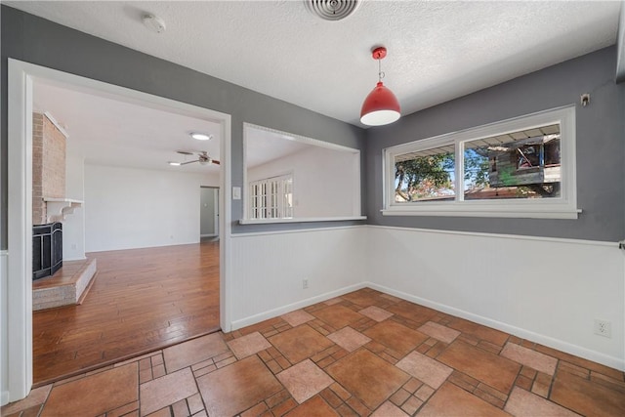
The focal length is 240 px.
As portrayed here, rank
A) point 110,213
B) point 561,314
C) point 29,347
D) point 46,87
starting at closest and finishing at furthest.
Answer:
point 29,347
point 561,314
point 46,87
point 110,213

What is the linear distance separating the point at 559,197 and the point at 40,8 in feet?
13.7

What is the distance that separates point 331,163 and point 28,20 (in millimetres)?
3617

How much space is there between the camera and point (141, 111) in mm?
3104

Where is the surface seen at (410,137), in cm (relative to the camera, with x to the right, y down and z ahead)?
(131, -95, 314)

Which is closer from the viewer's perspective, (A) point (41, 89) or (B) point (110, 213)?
(A) point (41, 89)

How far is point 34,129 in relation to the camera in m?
3.16

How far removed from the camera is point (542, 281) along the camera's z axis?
2.12m

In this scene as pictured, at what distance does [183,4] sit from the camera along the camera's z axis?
4.84 ft

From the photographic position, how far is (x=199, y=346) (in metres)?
2.10

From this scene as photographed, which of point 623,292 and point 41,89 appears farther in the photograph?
point 41,89

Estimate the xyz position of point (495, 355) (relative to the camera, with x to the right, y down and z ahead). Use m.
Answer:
(1.52, 1.22, 1.95)

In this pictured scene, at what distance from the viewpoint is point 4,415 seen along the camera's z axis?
4.51ft

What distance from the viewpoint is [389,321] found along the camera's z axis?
2545 millimetres

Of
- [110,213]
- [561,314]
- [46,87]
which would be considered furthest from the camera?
[110,213]

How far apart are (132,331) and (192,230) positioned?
651 centimetres

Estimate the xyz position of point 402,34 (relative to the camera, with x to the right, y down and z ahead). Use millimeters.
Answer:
(661, -1271, 1721)

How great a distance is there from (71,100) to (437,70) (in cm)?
402

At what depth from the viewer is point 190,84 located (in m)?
2.16

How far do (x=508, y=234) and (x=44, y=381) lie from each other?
3.97 metres

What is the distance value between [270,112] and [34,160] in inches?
135

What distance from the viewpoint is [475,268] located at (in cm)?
252

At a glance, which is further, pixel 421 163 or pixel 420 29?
pixel 421 163
